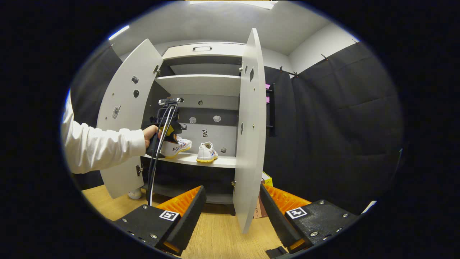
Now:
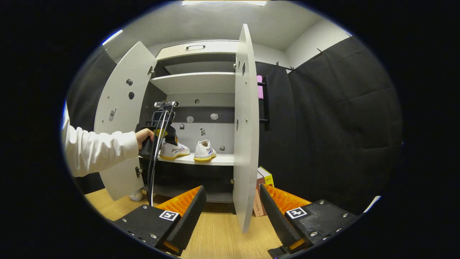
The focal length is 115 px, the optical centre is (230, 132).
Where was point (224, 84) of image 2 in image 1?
[229, 87]
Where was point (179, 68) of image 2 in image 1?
[184, 69]
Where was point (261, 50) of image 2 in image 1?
[266, 54]
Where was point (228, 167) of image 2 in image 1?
[229, 170]
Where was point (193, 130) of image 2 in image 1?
[195, 131]
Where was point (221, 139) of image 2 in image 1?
[223, 141]
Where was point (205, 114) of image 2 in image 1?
[208, 116]
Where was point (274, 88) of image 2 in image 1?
[276, 92]
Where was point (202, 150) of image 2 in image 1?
[205, 151]
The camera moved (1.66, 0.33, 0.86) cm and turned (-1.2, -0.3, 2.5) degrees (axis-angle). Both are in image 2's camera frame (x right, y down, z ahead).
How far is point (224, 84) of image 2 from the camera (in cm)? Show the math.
In image 1: (229, 87)
Lens distortion: too large to triangulate
Depth ~ 59.9 cm
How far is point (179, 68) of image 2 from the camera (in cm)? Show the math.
In image 1: (184, 69)
Lens distortion: too large to triangulate
Depth ~ 59.9 cm
